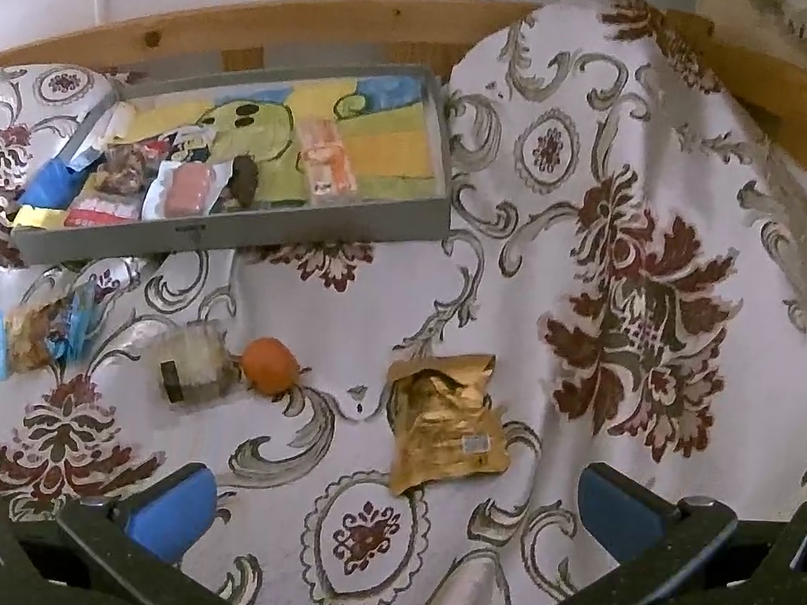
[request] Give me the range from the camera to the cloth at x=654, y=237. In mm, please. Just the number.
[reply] 305
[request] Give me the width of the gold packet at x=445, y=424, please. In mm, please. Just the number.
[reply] 58
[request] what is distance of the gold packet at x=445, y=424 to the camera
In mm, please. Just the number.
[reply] 292
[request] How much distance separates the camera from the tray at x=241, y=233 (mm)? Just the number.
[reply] 384
